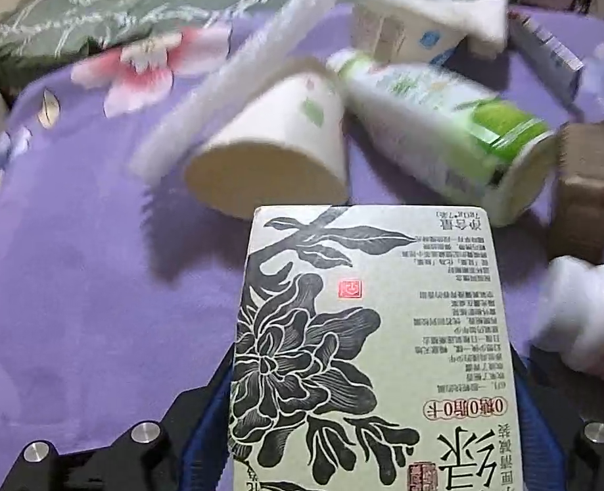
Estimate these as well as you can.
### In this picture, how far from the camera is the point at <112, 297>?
19.8 centimeters

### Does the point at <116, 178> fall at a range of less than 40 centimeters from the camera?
yes

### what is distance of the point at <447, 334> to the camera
9.4 centimeters

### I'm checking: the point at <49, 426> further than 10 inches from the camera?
no

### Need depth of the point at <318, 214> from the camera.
11.9 centimeters

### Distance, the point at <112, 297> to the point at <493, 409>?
18.7 centimeters

